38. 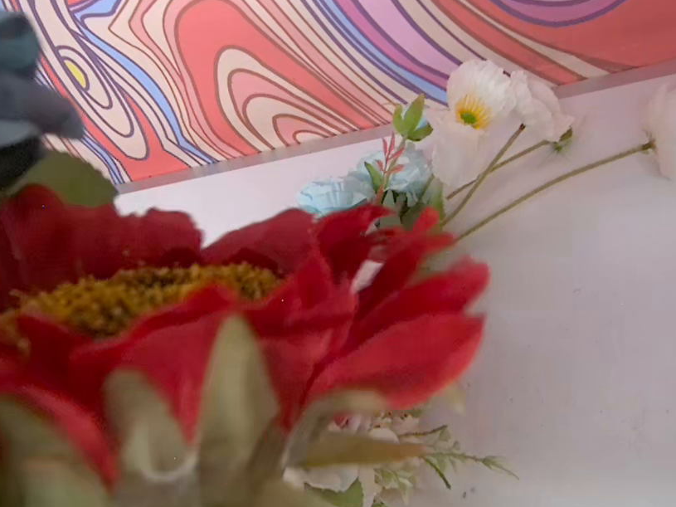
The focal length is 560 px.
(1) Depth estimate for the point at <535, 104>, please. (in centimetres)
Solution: About 35.4 centimeters
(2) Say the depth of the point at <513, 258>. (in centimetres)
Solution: About 39.4 centimeters
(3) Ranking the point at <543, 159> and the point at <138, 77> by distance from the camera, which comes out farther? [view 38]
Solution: The point at <138, 77>
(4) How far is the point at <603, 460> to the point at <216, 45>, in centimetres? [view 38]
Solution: About 46.1 centimeters
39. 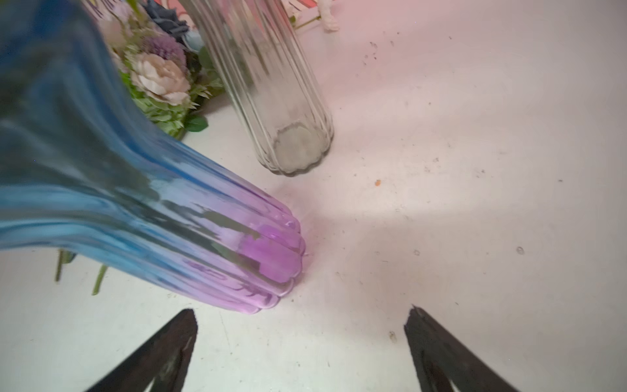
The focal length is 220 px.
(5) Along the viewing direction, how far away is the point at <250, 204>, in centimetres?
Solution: About 15.7 centimeters
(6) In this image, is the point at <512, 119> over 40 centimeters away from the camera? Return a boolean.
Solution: False
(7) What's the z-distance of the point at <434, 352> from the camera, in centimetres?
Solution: About 7.6 centimeters
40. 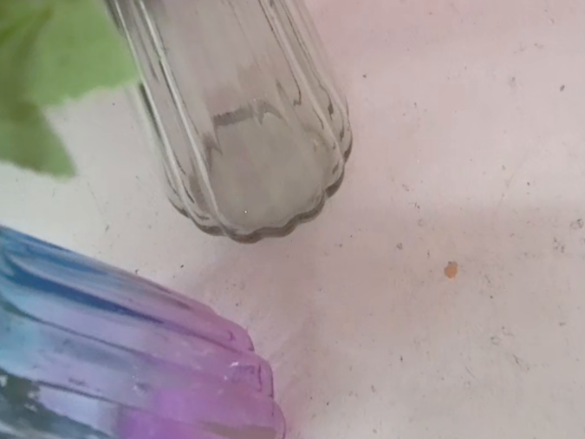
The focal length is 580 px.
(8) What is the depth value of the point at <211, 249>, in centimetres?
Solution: About 31.1 centimeters
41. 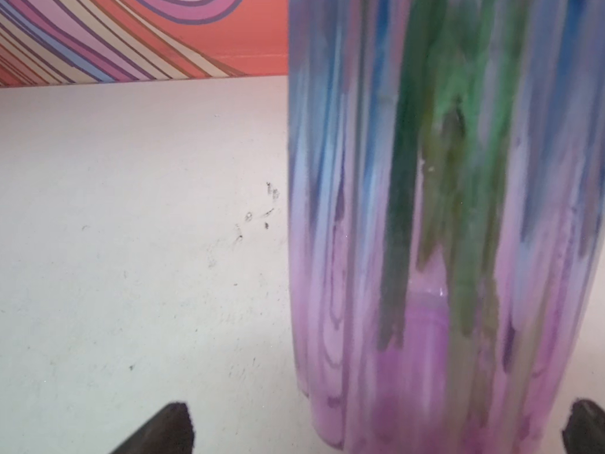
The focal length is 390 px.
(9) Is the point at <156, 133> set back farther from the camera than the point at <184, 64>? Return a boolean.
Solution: False
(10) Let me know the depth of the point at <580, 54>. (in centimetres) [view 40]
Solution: About 31.6 centimeters
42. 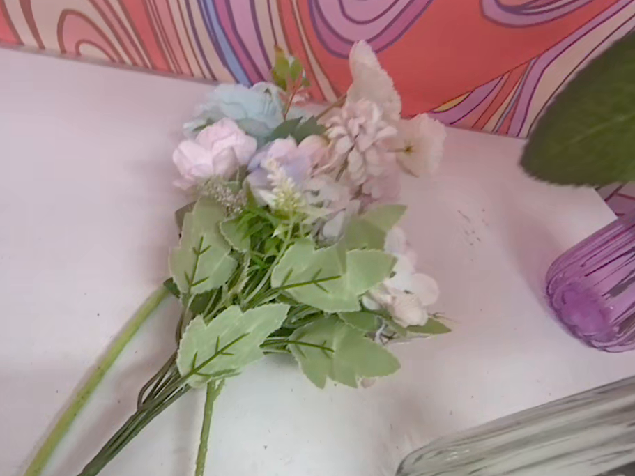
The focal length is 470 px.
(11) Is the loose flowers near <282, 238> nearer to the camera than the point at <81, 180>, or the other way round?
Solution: The loose flowers near <282, 238>
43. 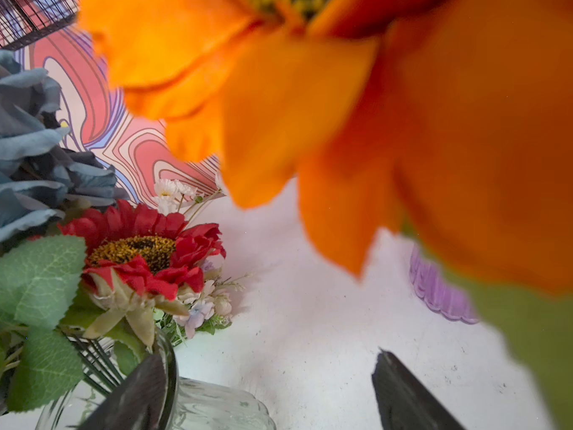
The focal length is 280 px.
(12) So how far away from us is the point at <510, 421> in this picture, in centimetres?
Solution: About 27.9 centimeters
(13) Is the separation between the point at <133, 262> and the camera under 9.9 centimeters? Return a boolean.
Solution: False
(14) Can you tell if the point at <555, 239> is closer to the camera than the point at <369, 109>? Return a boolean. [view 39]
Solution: True
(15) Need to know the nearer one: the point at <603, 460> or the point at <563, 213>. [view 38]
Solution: The point at <603, 460>
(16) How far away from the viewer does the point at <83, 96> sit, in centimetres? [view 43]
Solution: About 52.0 centimeters
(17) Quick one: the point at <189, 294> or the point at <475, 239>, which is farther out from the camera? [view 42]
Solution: The point at <475, 239>
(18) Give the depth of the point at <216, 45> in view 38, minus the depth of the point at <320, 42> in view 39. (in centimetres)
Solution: 16.3 centimeters
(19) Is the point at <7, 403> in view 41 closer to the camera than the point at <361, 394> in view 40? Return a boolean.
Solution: True
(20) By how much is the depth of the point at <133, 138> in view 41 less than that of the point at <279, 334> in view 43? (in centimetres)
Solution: 5.1 centimeters
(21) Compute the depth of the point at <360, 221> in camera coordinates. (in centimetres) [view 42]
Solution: About 25.8 centimeters
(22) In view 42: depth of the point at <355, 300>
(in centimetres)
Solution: About 24.3 centimeters
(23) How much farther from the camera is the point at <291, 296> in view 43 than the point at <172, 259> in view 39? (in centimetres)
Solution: 29.9 centimeters
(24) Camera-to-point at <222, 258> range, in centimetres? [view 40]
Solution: About 30.7 centimeters
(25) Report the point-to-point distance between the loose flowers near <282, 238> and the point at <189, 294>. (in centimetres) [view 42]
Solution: About 6.4 centimeters
